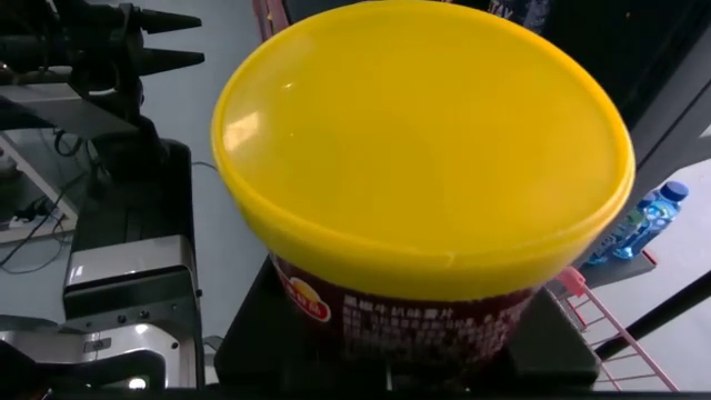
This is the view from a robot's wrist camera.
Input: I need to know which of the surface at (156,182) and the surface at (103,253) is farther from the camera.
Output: the surface at (156,182)
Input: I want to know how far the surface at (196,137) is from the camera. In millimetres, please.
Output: 1841 mm
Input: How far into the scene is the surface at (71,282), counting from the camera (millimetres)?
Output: 435 mm
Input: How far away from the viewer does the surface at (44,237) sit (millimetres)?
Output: 1464 mm
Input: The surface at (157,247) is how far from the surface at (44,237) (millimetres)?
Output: 1405 mm
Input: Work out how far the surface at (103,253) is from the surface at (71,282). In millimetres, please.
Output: 45 mm
